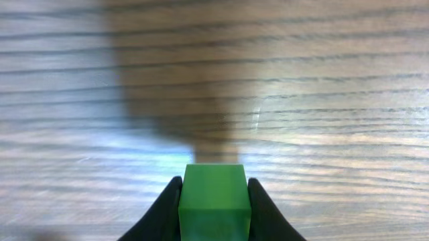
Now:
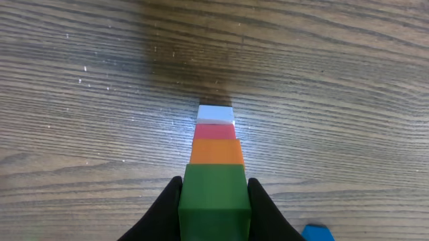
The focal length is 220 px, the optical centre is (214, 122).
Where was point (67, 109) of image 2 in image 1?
out of view
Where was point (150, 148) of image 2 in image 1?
out of view
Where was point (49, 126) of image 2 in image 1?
out of view
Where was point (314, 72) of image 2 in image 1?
hidden
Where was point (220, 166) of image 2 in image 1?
moved
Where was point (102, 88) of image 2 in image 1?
out of view
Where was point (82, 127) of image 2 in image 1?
out of view
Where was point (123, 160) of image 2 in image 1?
out of view
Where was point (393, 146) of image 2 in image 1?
out of view
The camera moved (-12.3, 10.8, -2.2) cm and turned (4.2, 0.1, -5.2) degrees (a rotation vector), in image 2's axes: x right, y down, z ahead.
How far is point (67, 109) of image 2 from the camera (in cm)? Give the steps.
Match in image 1: out of view, so can't triangulate
Depth ≈ 17.2 cm
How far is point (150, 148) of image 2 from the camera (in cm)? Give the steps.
Match in image 1: out of view, so can't triangulate
Depth ≈ 18.6 cm
